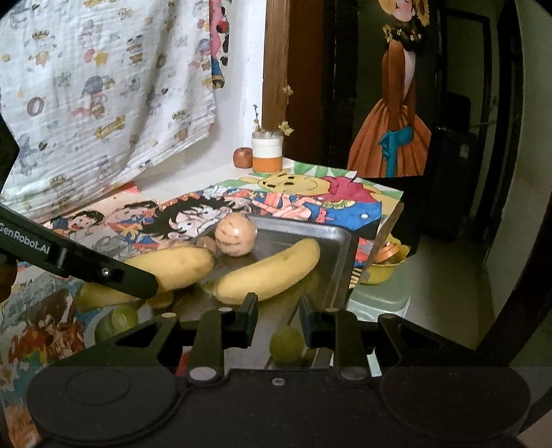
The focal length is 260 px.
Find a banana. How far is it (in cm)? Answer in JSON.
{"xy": [271, 276], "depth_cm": 24.2}
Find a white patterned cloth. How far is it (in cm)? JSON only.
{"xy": [106, 86], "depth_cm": 34.6}
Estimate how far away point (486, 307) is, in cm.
99.1
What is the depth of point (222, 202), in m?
0.49
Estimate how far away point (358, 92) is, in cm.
82.1
